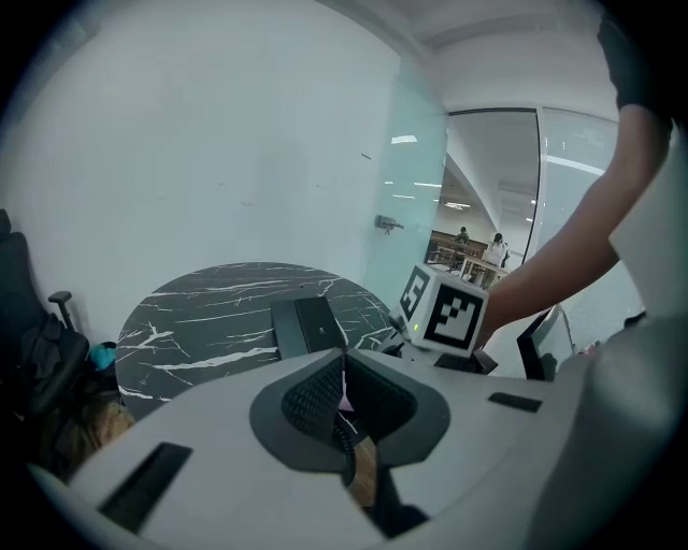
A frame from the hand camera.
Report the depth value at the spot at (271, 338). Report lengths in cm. 33.3 centimeters
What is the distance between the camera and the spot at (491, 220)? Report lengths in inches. 135.2 inches
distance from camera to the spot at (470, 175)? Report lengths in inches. 88.3 inches
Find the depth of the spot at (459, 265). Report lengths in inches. 137.8 inches
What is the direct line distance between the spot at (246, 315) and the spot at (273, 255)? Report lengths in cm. 48.4 centimeters
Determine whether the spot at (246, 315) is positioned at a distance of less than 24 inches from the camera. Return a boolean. true
